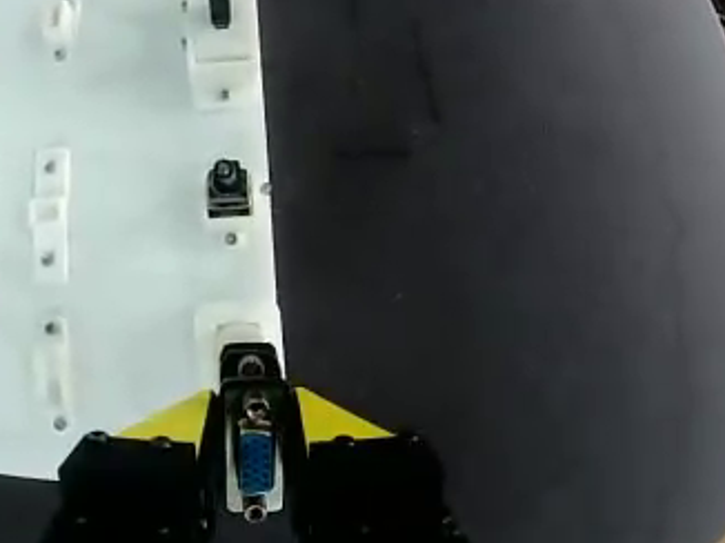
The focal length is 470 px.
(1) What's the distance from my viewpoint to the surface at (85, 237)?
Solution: It's 7in away.
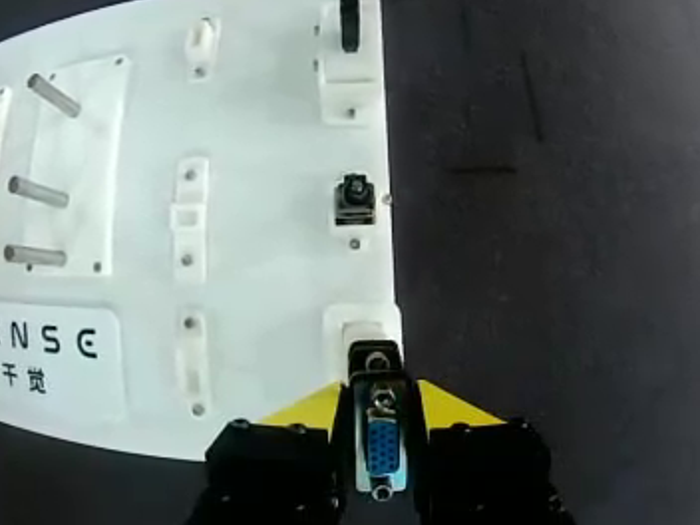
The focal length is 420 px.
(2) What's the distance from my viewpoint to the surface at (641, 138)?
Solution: It's 8in away.
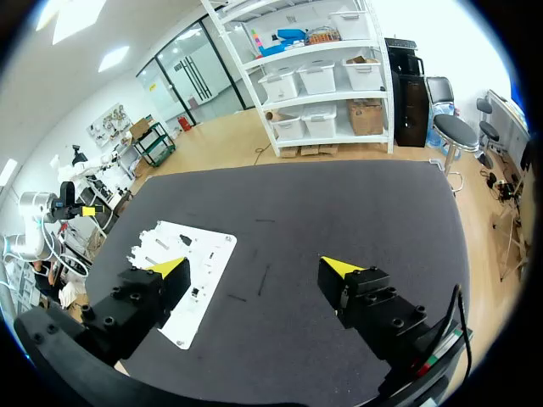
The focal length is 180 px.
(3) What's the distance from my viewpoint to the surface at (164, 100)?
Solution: It's 122in away.
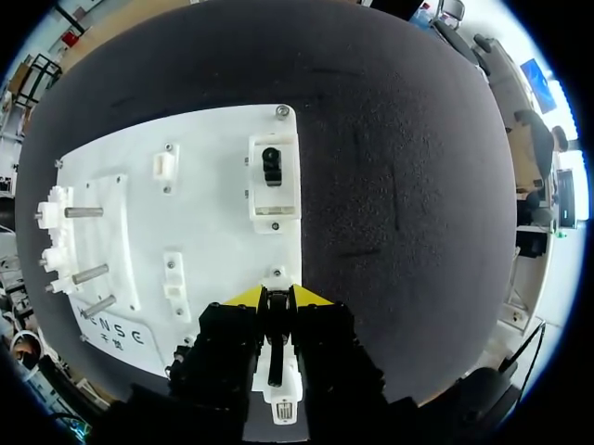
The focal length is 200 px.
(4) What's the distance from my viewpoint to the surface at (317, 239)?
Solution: It's 6in away.
